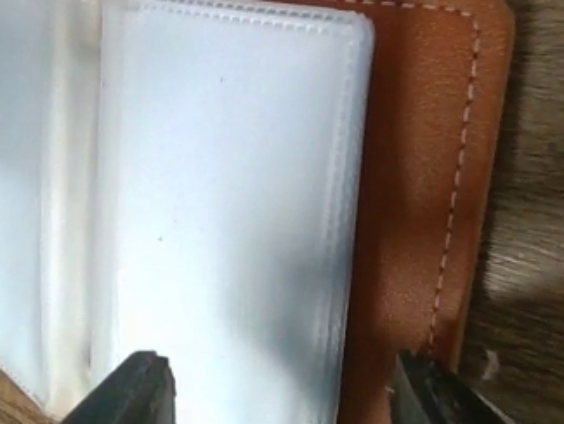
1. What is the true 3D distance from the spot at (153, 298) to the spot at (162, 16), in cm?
Around 5.1 cm, point to point.
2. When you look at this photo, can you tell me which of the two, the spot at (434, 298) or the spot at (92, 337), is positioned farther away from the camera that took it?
My answer is the spot at (92, 337).
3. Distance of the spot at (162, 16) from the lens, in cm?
Depth: 11.0 cm.
